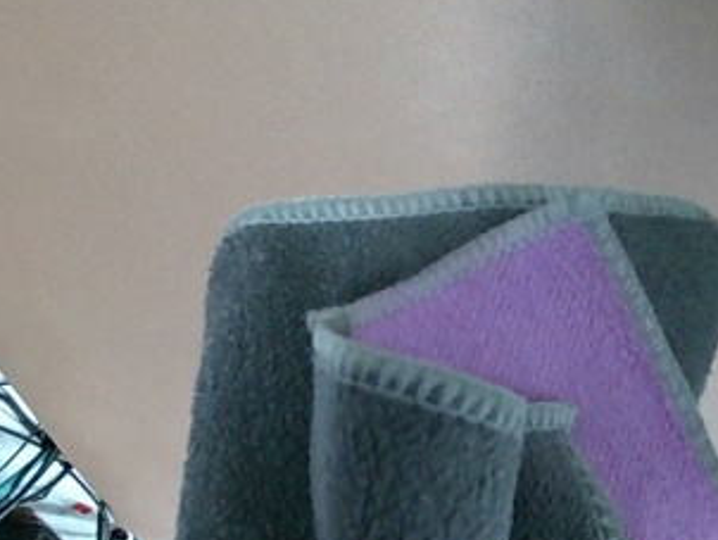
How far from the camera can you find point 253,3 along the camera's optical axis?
0.45m

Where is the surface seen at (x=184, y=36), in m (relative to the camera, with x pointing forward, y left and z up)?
(0.475, 0.081, 0.110)

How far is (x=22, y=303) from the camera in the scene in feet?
2.22

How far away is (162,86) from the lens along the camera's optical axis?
0.50 meters

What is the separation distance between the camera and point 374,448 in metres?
0.13

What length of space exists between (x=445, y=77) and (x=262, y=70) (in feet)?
0.30

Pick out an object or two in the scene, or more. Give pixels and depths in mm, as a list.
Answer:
- towel (424, 460): 126 mm

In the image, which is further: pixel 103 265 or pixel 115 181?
pixel 103 265

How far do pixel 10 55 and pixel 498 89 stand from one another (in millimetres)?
247

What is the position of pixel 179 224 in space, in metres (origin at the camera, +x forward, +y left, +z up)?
(0.580, 0.105, 0.025)

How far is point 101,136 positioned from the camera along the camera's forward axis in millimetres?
539

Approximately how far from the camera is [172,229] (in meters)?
0.59

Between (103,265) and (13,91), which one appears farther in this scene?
(103,265)

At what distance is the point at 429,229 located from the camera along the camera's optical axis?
6.59 inches

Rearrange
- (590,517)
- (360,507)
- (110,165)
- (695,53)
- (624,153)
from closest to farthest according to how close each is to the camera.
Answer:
(360,507)
(590,517)
(695,53)
(624,153)
(110,165)

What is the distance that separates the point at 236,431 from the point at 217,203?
1.368ft

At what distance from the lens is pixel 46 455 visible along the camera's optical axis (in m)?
0.93
